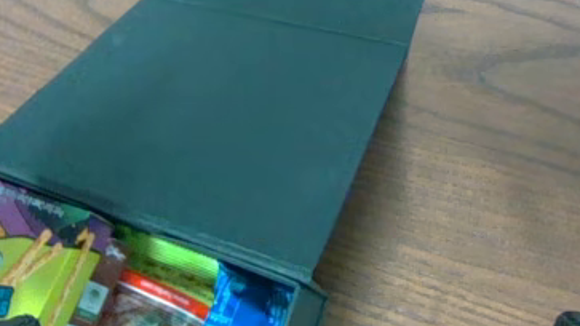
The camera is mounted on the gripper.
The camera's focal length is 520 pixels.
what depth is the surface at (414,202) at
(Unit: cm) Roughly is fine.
31
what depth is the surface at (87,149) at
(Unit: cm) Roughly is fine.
28
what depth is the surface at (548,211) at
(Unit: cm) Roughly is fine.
29
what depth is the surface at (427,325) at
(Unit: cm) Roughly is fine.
28
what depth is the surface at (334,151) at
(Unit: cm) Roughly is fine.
28
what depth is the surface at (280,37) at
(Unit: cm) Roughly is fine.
35
